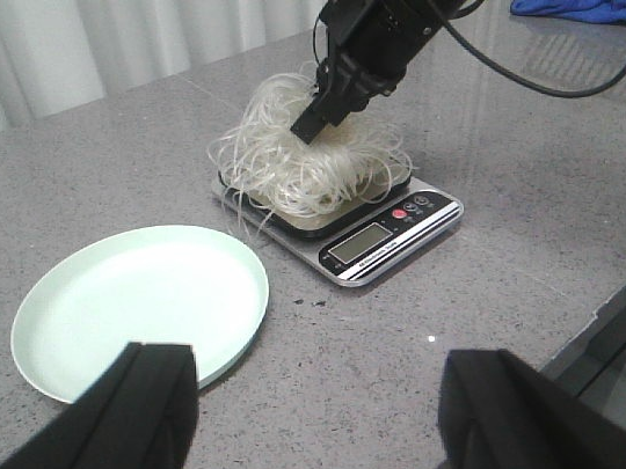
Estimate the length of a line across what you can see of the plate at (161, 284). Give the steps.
Physical size ≈ 18.1 cm
Edge pixels: (13, 326), (267, 296)
Apparent size = √((267 − 13)² + (326 − 296)²) = 256 px
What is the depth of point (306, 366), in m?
0.39
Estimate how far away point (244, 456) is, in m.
0.34
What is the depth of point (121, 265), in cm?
47.4
